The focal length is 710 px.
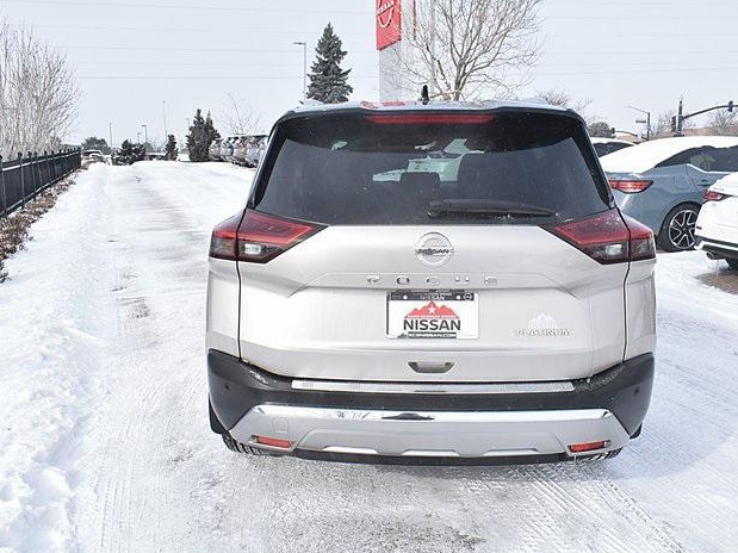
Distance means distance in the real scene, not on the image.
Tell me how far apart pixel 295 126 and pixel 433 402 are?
4.27 feet

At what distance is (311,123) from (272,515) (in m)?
1.70

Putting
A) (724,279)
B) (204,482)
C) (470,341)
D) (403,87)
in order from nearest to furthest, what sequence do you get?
(470,341) → (204,482) → (724,279) → (403,87)

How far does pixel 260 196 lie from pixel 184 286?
5.39 meters

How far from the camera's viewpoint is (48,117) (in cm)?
3211

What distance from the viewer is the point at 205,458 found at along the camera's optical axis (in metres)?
3.66

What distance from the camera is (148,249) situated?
10.8 metres

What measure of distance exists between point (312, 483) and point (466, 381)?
1102 millimetres

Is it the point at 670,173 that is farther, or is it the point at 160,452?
the point at 670,173

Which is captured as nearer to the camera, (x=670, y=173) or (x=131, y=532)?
(x=131, y=532)

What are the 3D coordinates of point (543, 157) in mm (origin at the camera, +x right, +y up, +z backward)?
(715, 487, -2925)

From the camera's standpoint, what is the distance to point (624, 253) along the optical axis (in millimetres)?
2841

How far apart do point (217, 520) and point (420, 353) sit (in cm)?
118

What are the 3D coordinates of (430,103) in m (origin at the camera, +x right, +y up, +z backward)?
(0.28, 0.79, -3.26)

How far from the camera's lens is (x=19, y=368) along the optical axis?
189 inches

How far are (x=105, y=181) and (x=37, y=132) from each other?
10.6ft

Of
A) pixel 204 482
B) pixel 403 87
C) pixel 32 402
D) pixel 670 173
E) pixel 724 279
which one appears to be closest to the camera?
pixel 204 482

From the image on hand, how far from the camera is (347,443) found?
9.00 feet

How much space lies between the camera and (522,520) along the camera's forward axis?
9.99ft

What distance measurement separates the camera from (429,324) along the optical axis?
8.90 ft

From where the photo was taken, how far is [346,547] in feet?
9.30

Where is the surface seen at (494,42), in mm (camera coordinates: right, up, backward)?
(4359, 8161, -24817)

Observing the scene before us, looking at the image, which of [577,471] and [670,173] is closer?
[577,471]
